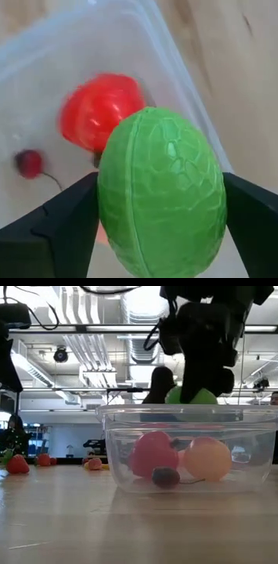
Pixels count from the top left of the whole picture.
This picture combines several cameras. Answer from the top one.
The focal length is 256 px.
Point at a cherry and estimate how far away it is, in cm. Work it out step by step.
Pixel: (28, 163)
Edges: (23, 150), (36, 176)
Span in the image = √((36 - 23)² + (176 - 150)²) = 29 px
Physical span ≈ 2.3 cm
Depth = focal length · physical span / span in the image = 256 · 2.3 / 29 = 20.3 cm
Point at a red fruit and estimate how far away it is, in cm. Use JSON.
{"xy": [102, 109], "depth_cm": 15.3}
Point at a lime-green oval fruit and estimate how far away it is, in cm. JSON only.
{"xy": [162, 192], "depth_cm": 7.7}
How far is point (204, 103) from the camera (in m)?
0.19
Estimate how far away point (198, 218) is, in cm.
8.0
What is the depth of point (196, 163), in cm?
8.1
